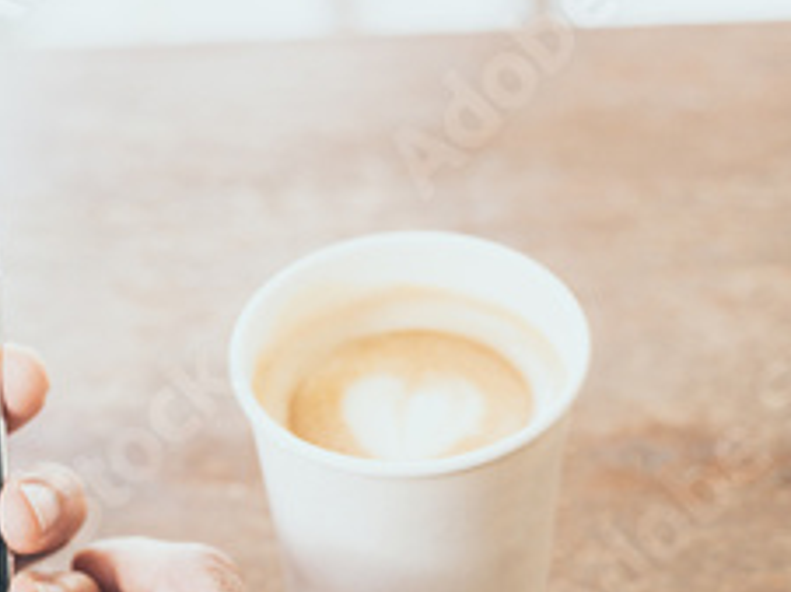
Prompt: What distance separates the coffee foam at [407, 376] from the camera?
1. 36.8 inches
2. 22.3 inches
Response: 2. 22.3 inches

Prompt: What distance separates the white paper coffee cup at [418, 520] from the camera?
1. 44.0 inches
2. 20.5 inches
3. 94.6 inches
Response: 2. 20.5 inches

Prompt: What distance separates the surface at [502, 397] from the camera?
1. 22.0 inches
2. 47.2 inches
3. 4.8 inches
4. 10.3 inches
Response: 1. 22.0 inches

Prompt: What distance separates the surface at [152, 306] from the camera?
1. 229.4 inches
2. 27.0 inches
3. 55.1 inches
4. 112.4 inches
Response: 2. 27.0 inches

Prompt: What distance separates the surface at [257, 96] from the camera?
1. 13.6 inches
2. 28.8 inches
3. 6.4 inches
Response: 2. 28.8 inches

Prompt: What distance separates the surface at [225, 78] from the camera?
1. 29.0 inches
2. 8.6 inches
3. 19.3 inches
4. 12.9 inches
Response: 1. 29.0 inches

